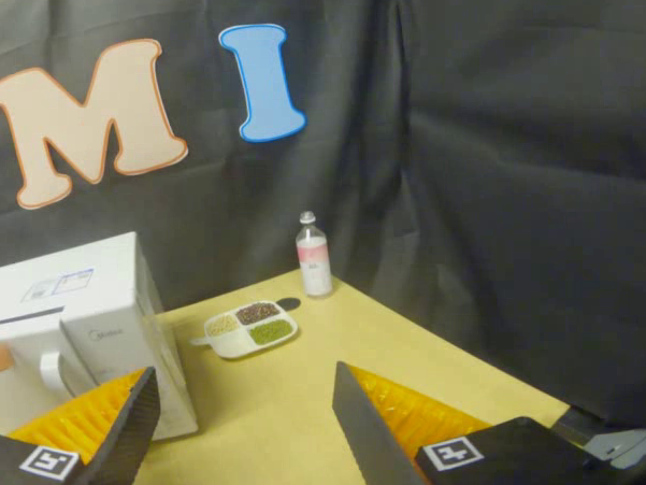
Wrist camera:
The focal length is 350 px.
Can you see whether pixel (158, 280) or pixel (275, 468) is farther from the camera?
Pixel (158, 280)
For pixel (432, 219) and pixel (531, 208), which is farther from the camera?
Pixel (432, 219)
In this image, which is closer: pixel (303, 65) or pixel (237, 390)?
Pixel (237, 390)
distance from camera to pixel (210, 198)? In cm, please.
68.2 cm
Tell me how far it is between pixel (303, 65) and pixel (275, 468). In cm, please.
84.3 cm
